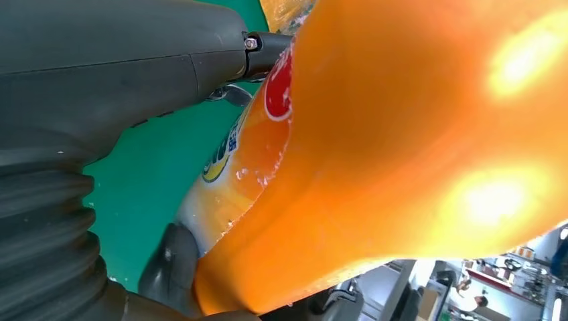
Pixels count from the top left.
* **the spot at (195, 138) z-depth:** 31.2 cm
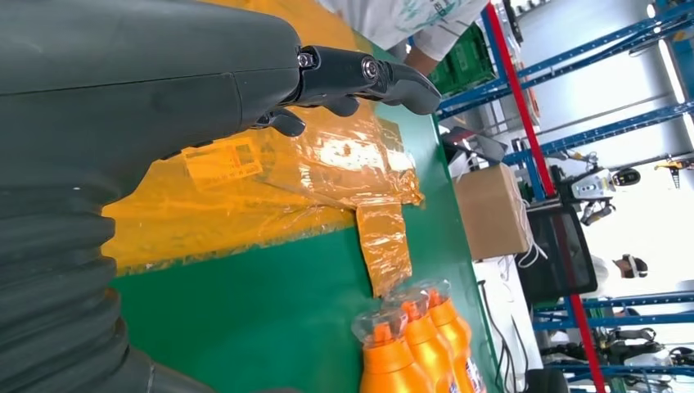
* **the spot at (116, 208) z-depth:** 21.8 cm
